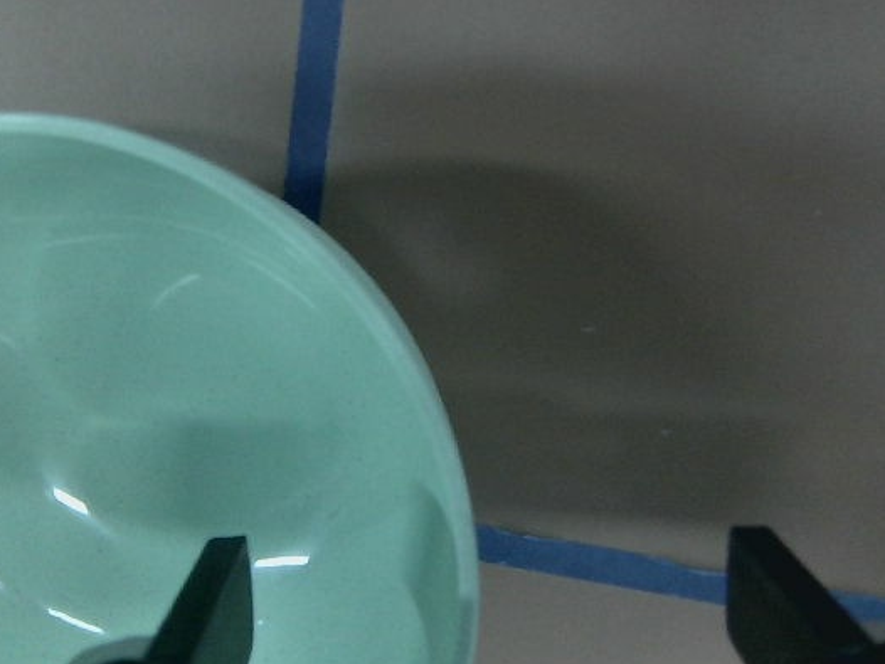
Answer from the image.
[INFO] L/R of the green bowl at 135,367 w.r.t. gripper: left
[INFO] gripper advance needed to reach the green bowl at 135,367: 0.029 m
